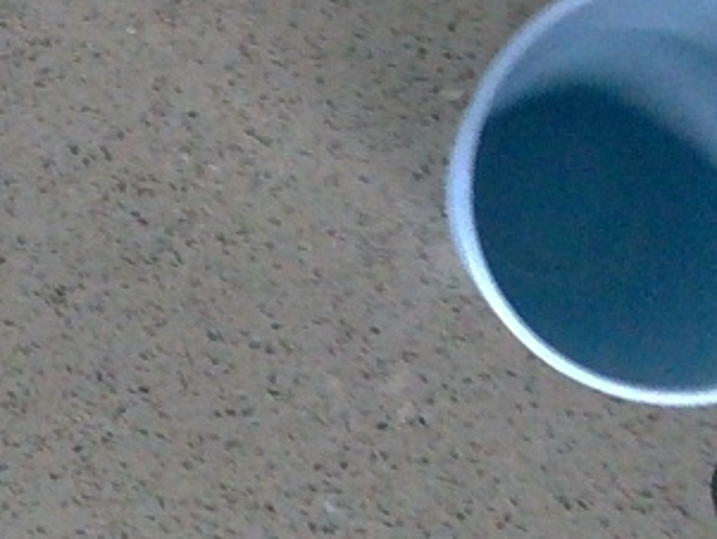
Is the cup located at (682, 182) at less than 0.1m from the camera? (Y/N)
N.

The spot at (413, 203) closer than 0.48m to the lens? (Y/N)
Y.

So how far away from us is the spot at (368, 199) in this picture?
0.277m.

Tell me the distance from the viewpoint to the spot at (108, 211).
0.275m.

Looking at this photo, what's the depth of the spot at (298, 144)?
0.277m.

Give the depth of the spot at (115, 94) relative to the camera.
0.275m.

